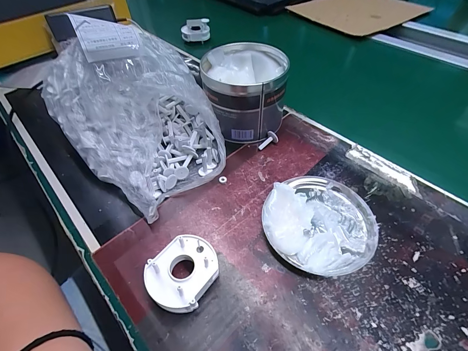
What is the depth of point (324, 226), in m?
0.284
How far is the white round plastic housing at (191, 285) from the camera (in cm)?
25.9
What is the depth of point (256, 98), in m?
0.352
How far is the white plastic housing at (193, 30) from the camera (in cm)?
64.8
